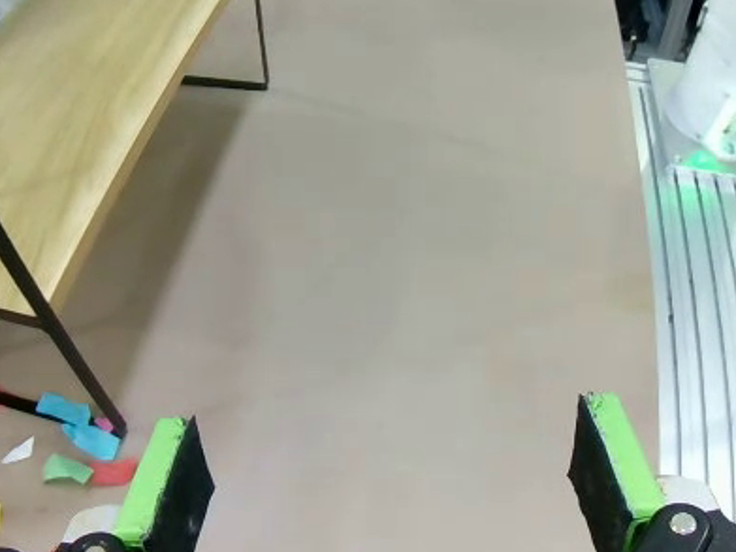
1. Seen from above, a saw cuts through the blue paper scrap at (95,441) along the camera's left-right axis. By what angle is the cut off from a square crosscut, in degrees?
72
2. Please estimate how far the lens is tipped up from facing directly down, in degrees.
36
